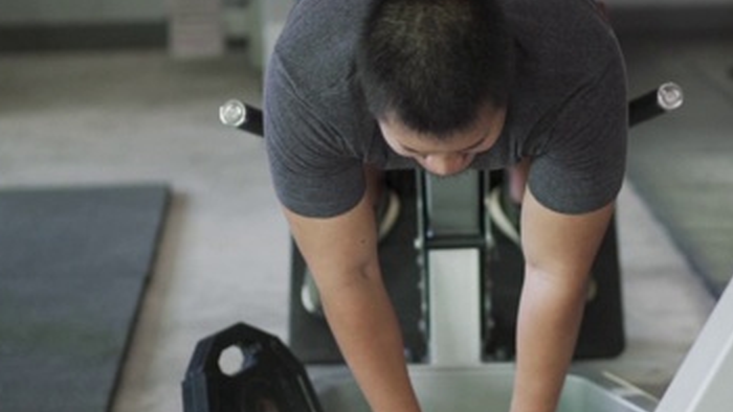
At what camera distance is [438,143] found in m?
1.48

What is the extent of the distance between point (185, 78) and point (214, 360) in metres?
3.74

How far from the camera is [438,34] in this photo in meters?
1.46

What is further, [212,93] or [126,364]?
[212,93]

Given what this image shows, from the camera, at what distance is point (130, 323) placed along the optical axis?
317cm

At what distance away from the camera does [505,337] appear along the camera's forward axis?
9.25 ft

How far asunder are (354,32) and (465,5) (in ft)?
0.44

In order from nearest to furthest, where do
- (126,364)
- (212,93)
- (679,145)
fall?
(126,364), (679,145), (212,93)

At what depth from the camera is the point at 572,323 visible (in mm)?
1962

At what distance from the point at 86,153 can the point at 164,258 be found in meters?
1.18

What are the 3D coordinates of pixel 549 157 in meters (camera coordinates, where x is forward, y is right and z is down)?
(1.77, 0.19, -0.05)

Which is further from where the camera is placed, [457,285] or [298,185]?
[457,285]

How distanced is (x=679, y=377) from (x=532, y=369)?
33cm

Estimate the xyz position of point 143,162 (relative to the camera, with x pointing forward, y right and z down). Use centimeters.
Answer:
(465, -61, -12)

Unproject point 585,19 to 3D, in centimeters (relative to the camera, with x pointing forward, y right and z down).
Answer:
(167, 22, -19)

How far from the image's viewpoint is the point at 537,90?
1.64 m

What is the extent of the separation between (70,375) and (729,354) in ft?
5.02

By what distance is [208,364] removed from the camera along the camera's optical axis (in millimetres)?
2256

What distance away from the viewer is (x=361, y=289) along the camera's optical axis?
76.4 inches

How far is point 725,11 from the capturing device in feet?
21.3

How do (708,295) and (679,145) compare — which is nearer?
(708,295)

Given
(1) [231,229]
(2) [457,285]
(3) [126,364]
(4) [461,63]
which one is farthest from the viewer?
(1) [231,229]

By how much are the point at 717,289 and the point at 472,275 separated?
964 mm
